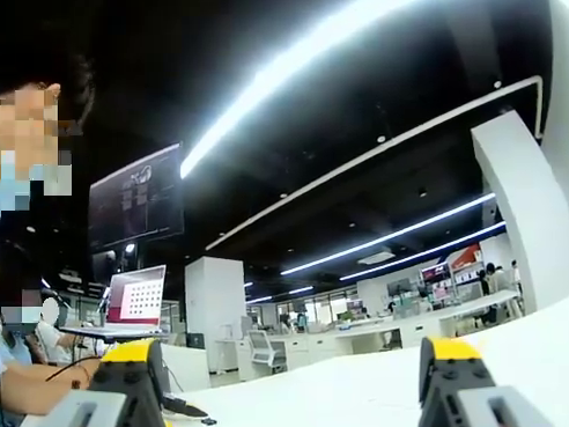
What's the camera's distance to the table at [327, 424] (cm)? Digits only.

28.1

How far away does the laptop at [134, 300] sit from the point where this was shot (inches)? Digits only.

30.0

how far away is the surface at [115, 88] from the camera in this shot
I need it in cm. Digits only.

167.5

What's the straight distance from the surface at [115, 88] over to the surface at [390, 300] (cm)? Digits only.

569.5

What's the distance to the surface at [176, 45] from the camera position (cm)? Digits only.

151.4

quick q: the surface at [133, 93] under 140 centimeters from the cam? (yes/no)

no

